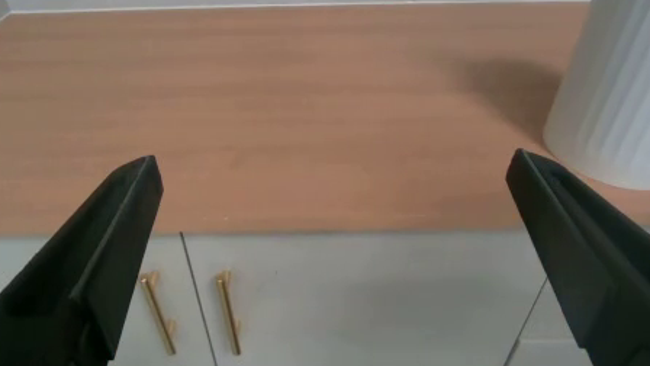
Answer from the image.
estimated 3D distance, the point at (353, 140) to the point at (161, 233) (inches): 9.0
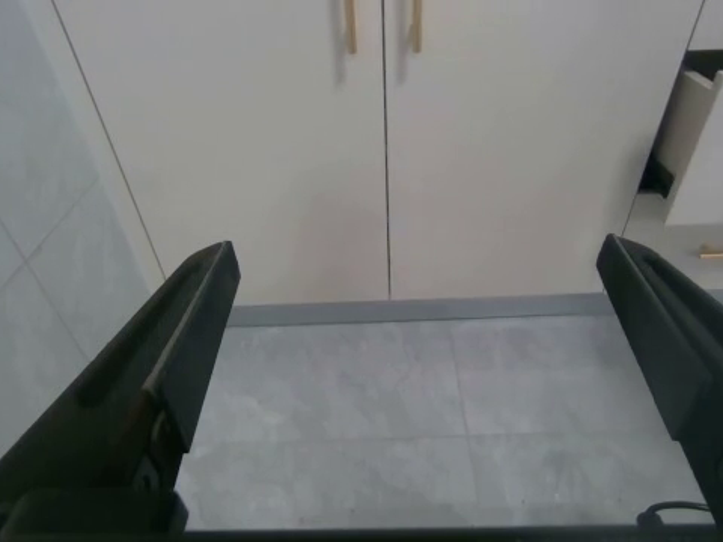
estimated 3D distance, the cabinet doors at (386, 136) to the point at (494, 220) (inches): 9.3
